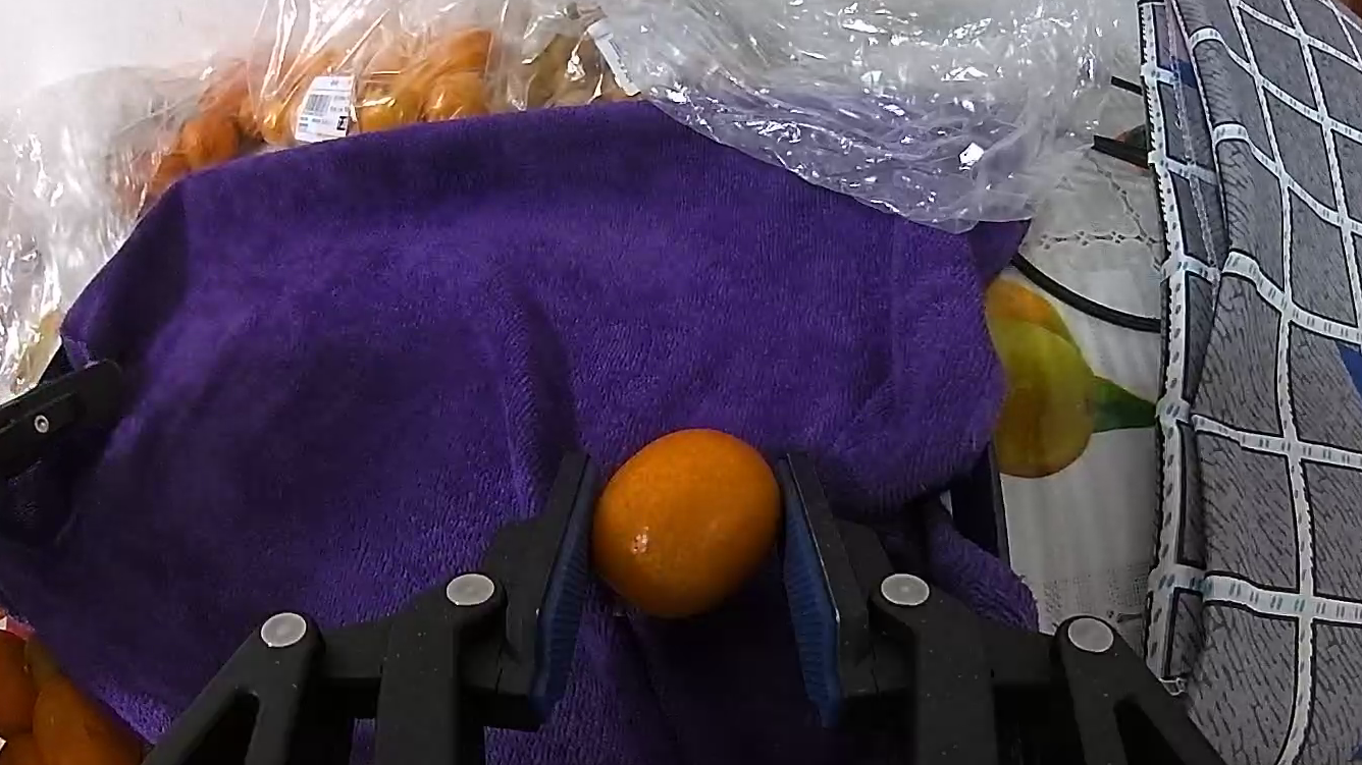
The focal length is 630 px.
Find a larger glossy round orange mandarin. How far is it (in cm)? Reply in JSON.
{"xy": [686, 521], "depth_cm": 9.4}
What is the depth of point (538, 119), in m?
0.20
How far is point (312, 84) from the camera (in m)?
0.29
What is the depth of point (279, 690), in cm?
4.9
